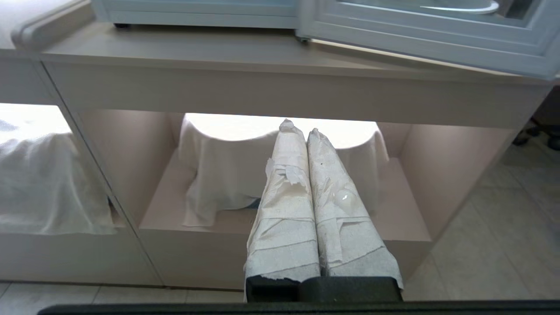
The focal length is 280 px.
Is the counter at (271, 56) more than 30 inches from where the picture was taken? no
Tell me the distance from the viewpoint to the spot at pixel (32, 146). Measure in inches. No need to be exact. 29 inches
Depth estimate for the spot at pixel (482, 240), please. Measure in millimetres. 1290 millimetres
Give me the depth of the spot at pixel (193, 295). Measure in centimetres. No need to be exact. 103 centimetres
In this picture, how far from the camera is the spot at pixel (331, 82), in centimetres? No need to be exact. 46 centimetres
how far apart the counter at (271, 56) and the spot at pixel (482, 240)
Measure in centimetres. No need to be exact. 137 centimetres
